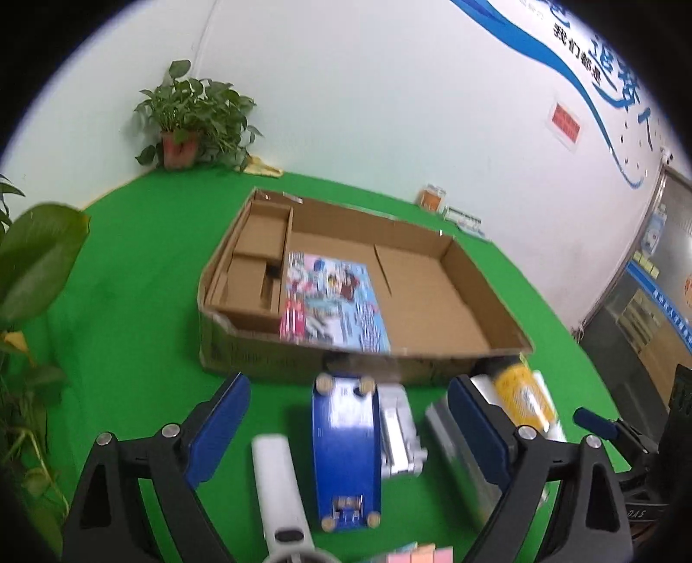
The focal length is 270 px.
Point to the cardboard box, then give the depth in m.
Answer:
(433, 360), 0.259 m

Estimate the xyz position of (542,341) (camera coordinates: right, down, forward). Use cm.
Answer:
(44.5, 9.9, 48.3)

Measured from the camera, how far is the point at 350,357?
0.786 feet

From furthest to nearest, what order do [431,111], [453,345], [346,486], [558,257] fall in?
[558,257] → [431,111] → [453,345] → [346,486]

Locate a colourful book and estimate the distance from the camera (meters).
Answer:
(333, 303), 0.314 meters

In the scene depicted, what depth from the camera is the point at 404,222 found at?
51.7 centimetres

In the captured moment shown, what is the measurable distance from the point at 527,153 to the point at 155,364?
4.512 feet

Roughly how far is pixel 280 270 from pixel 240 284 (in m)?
0.062

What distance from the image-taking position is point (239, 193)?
621 mm

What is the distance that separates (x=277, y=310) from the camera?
0.812ft

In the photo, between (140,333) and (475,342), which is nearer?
(140,333)

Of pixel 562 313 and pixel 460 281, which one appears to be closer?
pixel 460 281

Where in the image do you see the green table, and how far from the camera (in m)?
(130, 303), 0.261 m

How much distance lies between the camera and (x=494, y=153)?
863mm

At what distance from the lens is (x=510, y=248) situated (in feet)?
3.815

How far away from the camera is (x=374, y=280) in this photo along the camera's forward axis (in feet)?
1.458

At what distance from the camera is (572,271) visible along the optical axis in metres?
1.290

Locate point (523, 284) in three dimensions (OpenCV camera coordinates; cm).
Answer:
(56.7, -4.3, 72.4)

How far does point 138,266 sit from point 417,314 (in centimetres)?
44.6

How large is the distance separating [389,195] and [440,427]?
91.1 centimetres
